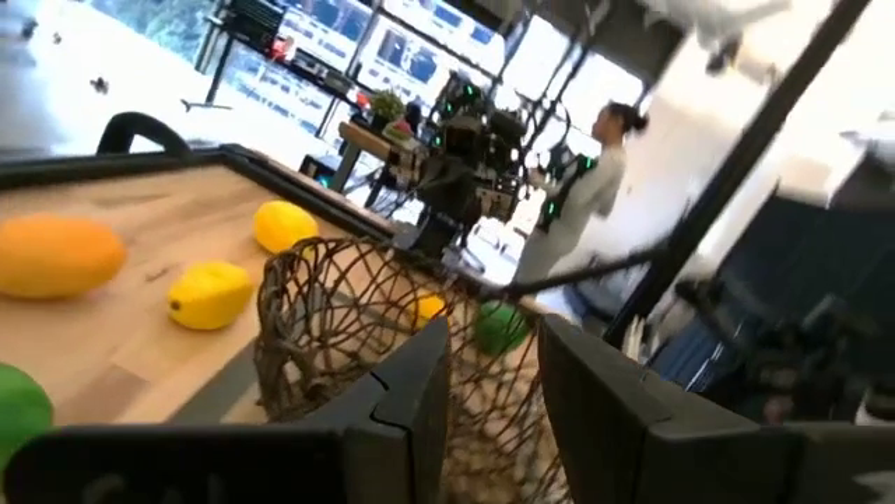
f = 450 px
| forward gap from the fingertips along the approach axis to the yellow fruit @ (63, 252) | 18.4cm |
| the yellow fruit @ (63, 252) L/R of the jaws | left |
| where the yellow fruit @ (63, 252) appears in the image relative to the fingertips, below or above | above |
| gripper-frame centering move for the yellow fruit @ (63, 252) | left: 27.0cm, down: 4.4cm |
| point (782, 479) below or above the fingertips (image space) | below |
